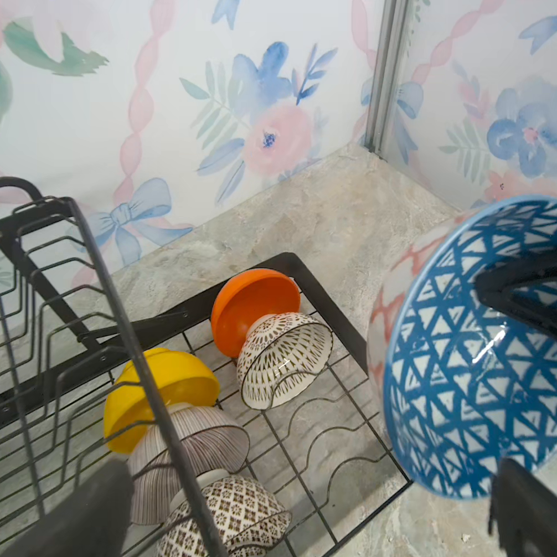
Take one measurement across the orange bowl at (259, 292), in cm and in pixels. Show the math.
Real size ≈ 10.3 cm
Edges: (212, 333), (288, 276)
Apparent size = √((288 − 212)² + (333 − 276)²) = 95 px
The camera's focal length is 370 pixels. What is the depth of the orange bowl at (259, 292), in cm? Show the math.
Depth = focal length × real size / apparent size = 370 × 10.3 / 95 = 40.1 cm
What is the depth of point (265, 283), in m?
0.425
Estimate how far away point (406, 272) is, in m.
0.137
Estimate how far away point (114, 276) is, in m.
0.544
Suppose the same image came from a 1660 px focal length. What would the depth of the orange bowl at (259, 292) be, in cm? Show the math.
Depth = focal length × real size / apparent size = 1660 × 10.3 / 95 = 180.0 cm
